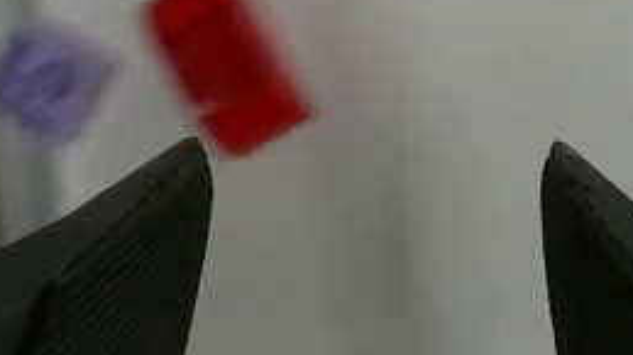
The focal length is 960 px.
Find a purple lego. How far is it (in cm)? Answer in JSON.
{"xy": [47, 82], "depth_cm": 32.5}
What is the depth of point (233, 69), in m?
0.309
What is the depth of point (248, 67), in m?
0.309
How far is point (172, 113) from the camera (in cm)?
33.6
